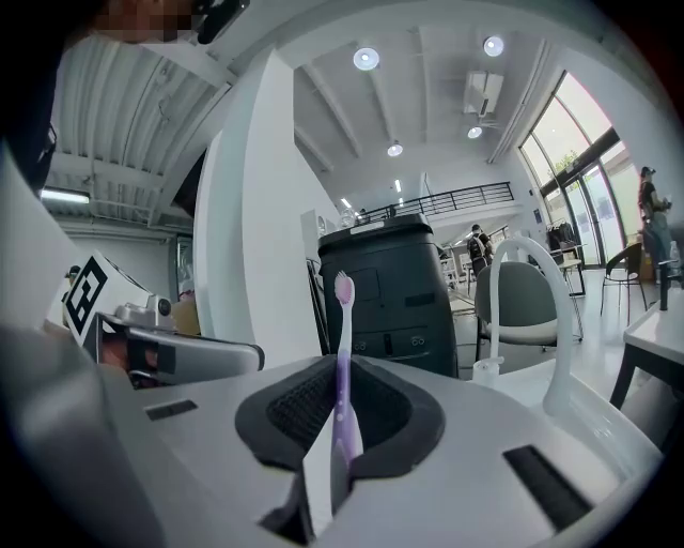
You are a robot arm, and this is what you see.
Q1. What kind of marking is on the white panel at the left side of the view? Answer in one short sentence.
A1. It has a black-and-white square marker pattern, like a fiducial tag.

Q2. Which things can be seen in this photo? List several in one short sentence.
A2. There is a toothbrush, a large dark bin-like container, chairs, a curved white tube, ceiling lights, tall windows and a few people.

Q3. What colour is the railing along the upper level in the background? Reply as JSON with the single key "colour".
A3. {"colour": "black"}

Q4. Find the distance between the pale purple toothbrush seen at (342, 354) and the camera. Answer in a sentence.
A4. The pale purple toothbrush seen at (342, 354) is at a depth of 0.3 feet.

